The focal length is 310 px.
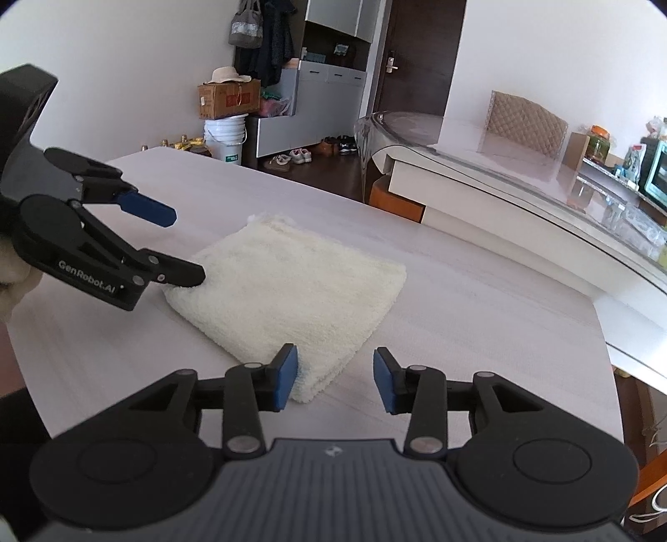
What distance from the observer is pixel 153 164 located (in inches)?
17.11

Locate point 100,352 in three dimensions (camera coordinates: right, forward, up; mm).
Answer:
(-148, 152, -44)

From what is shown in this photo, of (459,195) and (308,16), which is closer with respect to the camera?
(459,195)

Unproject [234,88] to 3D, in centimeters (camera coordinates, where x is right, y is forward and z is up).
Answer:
(-66.6, 169.4, 129.2)

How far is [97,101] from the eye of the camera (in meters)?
1.143

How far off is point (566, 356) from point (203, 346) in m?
0.280

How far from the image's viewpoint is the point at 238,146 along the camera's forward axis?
6.522 ft

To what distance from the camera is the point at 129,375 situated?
0.478 feet

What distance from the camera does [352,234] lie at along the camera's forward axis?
12.28 inches

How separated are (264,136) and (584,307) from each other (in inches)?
91.43

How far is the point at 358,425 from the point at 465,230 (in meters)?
0.271

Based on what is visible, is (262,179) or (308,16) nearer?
(262,179)

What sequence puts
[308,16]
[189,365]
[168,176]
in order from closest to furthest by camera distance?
[189,365], [168,176], [308,16]

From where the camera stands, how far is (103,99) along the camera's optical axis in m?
1.171

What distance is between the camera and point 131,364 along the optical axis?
0.498 feet

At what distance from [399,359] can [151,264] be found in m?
0.163

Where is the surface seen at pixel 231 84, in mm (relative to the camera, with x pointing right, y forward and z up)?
(-680, 1655, 1308)

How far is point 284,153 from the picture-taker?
8.021ft

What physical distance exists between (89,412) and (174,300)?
97mm

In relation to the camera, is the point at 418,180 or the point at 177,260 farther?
the point at 418,180

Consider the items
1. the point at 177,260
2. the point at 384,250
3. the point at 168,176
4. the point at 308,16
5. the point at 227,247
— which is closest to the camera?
the point at 177,260

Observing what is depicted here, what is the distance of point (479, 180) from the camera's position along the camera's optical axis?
28.7 centimetres

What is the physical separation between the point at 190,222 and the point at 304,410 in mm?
232
